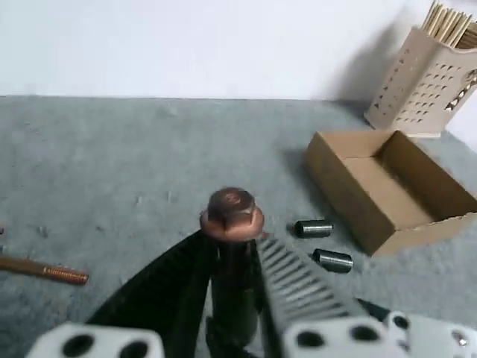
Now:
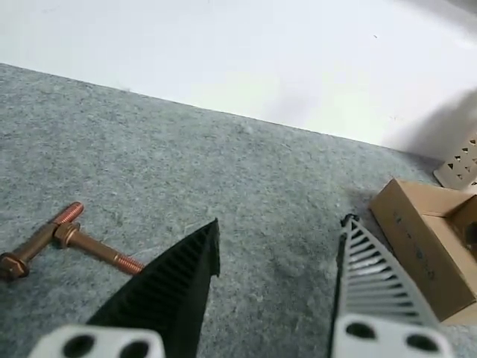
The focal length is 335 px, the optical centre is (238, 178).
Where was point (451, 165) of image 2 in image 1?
[377, 105]
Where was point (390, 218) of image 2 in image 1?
[318, 170]
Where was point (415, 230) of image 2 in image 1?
[339, 177]
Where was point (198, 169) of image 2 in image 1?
[123, 163]
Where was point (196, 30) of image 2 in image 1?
[90, 19]
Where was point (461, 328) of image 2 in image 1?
[391, 255]
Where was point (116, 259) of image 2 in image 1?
[46, 271]
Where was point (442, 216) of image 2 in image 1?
[370, 156]
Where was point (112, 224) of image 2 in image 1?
[37, 239]
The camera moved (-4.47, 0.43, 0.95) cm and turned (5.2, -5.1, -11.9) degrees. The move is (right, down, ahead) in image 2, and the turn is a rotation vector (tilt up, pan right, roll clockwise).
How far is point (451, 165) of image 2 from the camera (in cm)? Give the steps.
Same point in image 1: (377, 105)
Lens distortion: small
Without the rotation = (377, 105) rotated by (-5.2, 5.1, 11.9) degrees = (421, 168)
Parallax in x = 421 − 451 = -30 px
Pixels from centre = 421 − 238 = 183 px
Depth = (focal length × move right − pixels from centre × move ahead) / parallax = (335 × (-4.47) − 183 × 0.95) / (-30) = (-1497.45 − 173.85) / (-30) = -1671.3 / (-30) = 55.7 cm
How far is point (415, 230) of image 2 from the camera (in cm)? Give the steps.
Same point in image 1: (339, 177)
Lens distortion: small
Without the rotation = (339, 177) rotated by (-5.2, 5.1, 11.9) degrees = (368, 233)
Parallax in x = 368 − 415 = -47 px
Pixels from centre = 368 − 238 = 130 px
Depth = (focal length × move right − pixels from centre × move ahead) / parallax = (335 × (-4.47) − 130 × 0.95) / (-47) = (-1497.45 − 123.5) / (-47) = -1620.95 / (-47) = 34.5 cm
